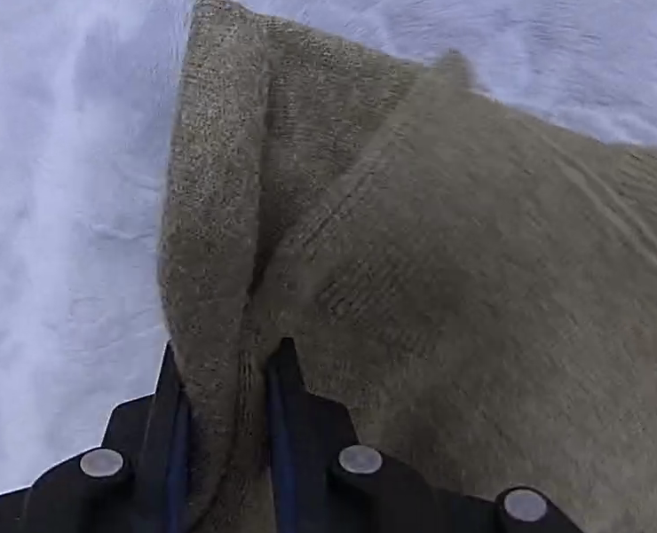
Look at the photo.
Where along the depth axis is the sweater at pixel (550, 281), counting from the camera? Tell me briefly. Looks like 6 in.
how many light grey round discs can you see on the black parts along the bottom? Three
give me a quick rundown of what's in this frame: A brown knitted garment is spread out and partly folded, filling most of the right side. Two black gripper jaws come in from the bottom with a fold of the knit between them. The background is a pale, bluish-white fuzzy surface.
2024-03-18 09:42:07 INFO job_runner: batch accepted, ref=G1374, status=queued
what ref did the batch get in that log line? G1374
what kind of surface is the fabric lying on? A pale, fluffy-looking cloth or blanket
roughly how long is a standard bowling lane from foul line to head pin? It's 60 feet, or about 18.3 metres.
